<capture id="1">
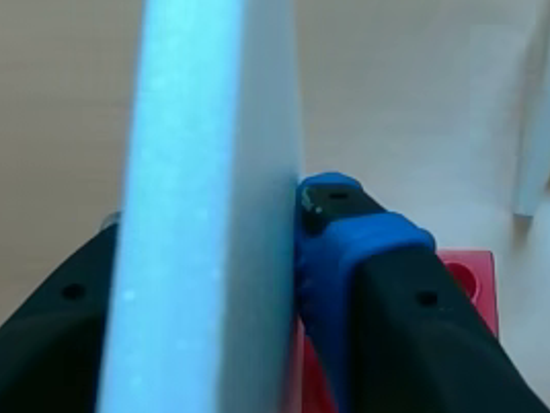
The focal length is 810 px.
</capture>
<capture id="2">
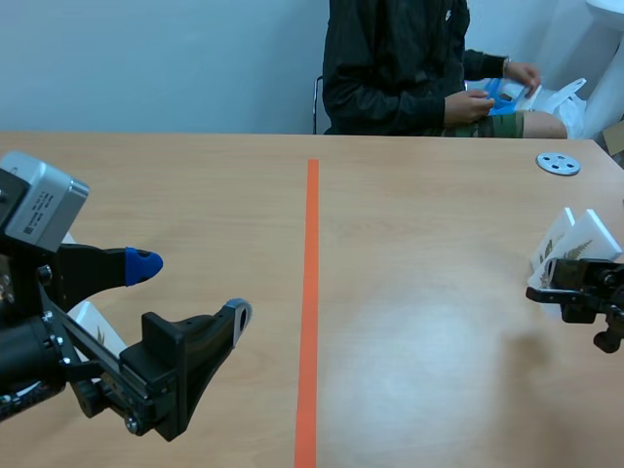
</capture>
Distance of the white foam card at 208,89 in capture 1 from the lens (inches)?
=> 3 inches
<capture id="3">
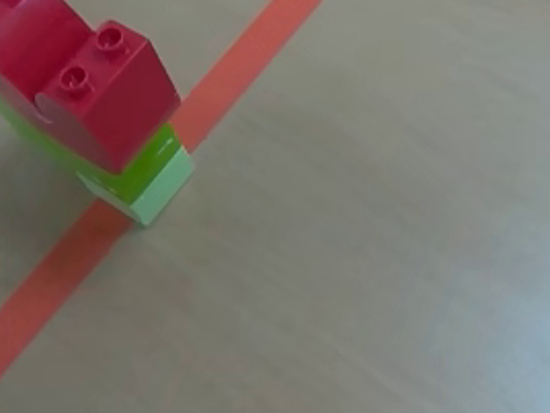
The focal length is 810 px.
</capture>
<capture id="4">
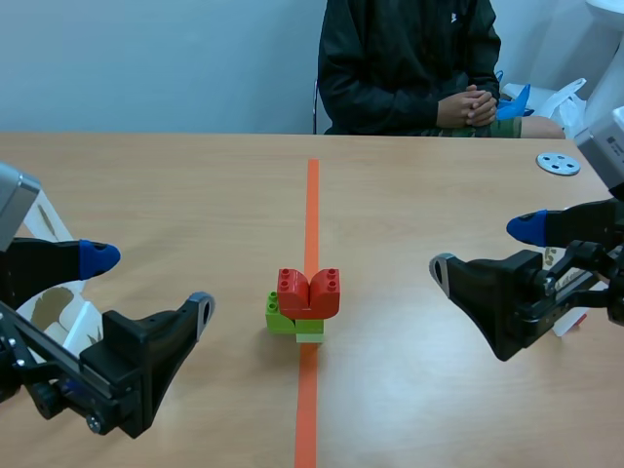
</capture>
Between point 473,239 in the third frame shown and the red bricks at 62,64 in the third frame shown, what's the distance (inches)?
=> 6 inches
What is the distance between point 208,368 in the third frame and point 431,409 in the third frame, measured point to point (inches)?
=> 3 inches
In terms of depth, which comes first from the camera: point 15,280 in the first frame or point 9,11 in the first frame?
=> point 15,280 in the first frame
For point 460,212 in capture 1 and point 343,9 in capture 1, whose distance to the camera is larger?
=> point 343,9 in capture 1
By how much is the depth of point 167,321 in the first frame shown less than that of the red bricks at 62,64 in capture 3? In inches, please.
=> 8 inches
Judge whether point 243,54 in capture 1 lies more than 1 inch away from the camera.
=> yep
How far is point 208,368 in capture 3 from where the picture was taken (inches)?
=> 12 inches
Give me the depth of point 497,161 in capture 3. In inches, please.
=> 13 inches
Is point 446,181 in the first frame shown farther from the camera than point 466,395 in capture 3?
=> nope
